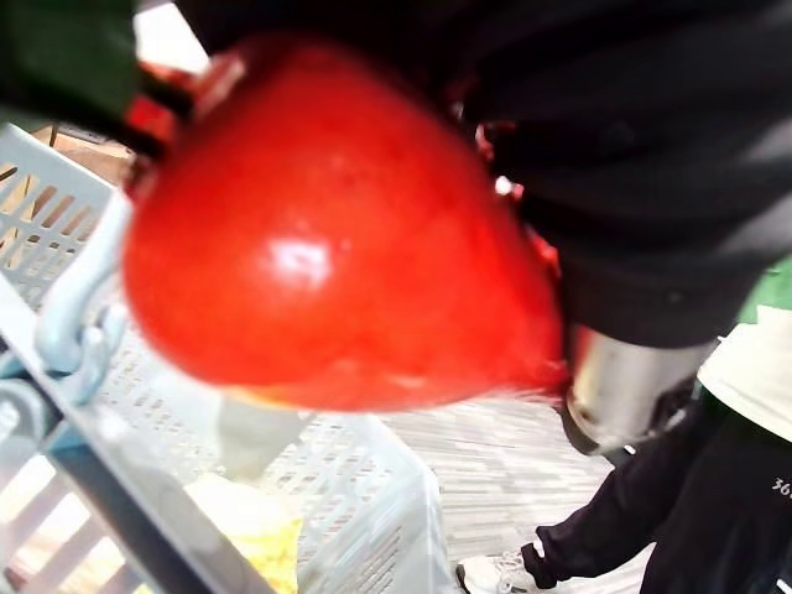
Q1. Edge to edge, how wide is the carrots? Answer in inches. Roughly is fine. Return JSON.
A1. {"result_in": 3}

